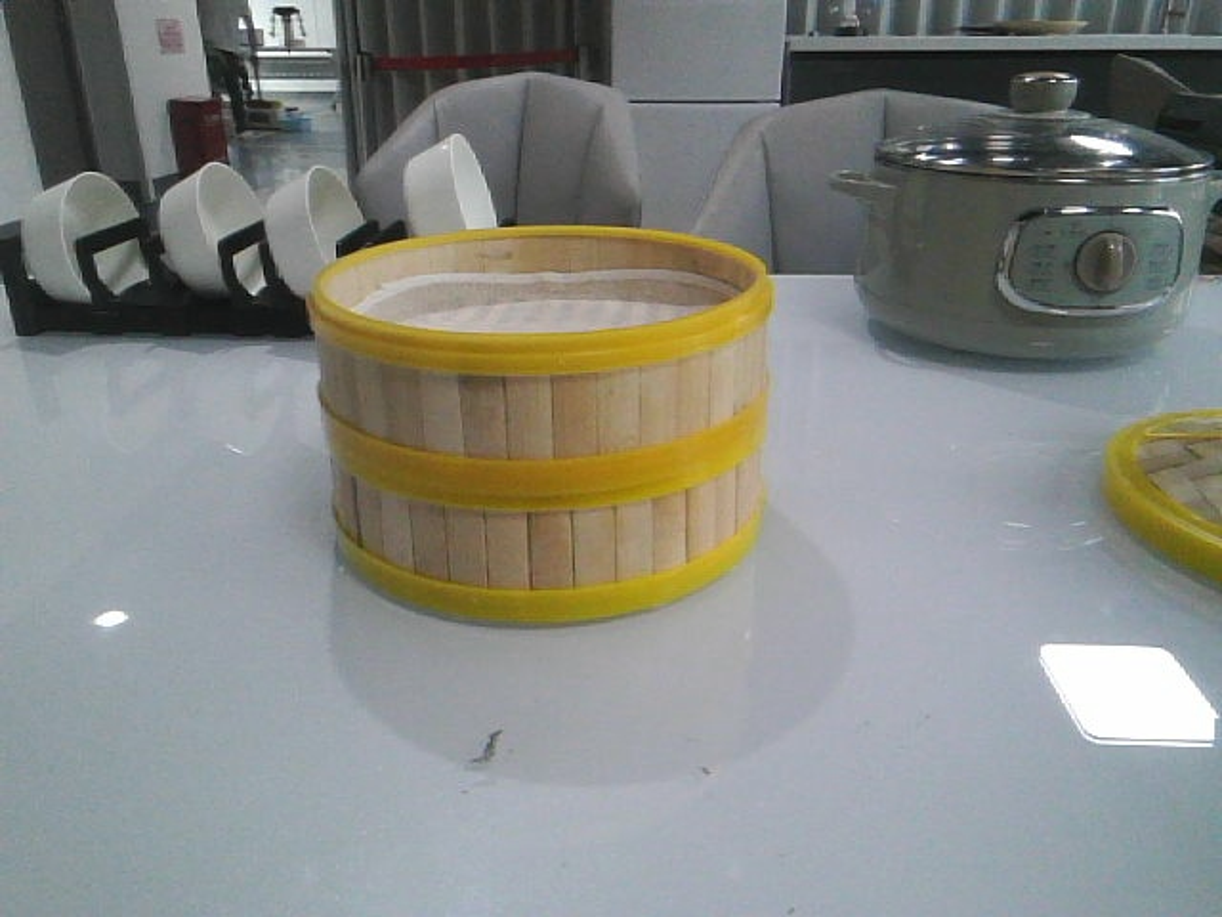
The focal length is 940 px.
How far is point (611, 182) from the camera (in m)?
1.443
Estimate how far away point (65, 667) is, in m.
0.379
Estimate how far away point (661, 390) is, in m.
0.374
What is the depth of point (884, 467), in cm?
54.9
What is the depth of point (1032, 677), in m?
0.372
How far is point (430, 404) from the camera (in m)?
0.368
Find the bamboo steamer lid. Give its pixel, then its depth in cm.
(1163, 472), 47.9 cm
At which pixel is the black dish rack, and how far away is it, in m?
(226, 304), 0.787 m
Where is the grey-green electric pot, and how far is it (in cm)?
(959, 266), 66.5 cm
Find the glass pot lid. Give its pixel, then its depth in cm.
(1045, 132), 69.7 cm
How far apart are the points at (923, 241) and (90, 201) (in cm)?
69.6
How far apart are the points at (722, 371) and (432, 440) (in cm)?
12.3
